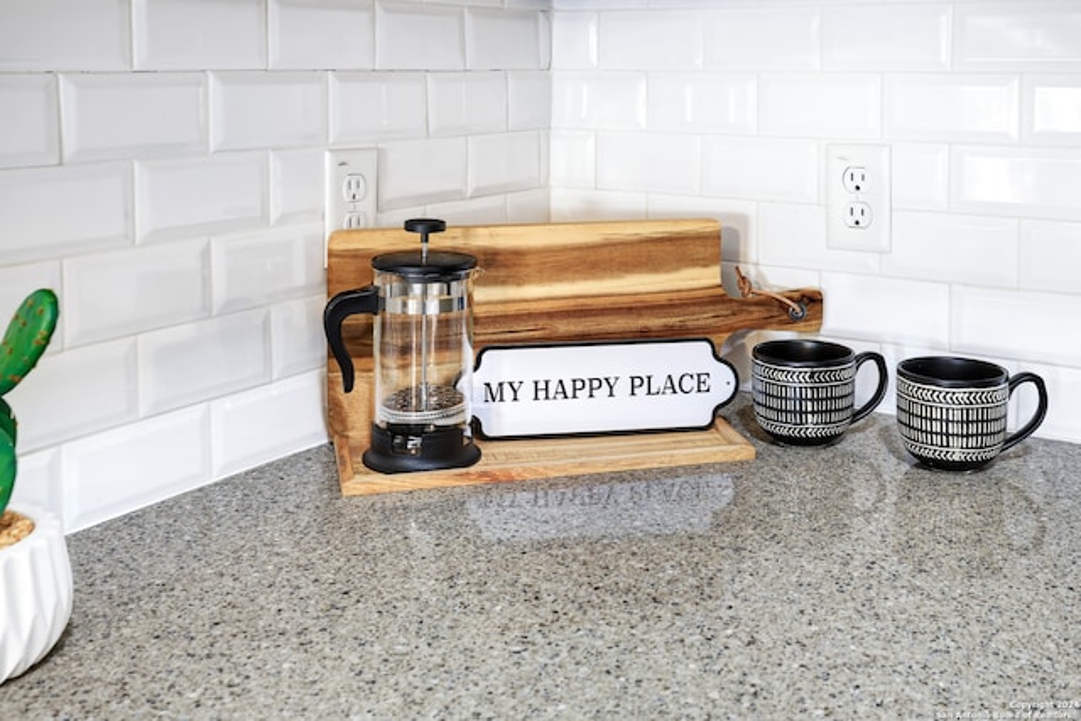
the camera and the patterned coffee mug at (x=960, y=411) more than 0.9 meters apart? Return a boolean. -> true
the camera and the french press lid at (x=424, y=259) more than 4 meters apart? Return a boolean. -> false
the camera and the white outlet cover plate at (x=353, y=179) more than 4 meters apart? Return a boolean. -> false
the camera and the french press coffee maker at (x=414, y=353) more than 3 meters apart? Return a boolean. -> false
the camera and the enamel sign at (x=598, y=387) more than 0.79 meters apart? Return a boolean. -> true
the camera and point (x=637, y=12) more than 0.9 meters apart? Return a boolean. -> true
